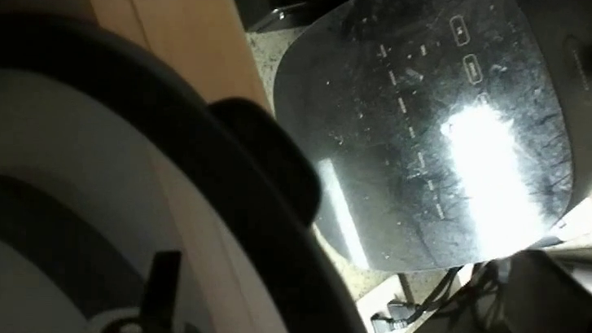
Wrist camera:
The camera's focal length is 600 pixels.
| camera proximity the lid at (x=153, y=105) vs the surface at (x=286, y=63) | lid at (x=153, y=105) |
| farther target (the surface at (x=495, y=186), the surface at (x=170, y=7)) | surface at (x=495, y=186) |
| distance camera to the surface at (x=447, y=116) (cm) | 52 |
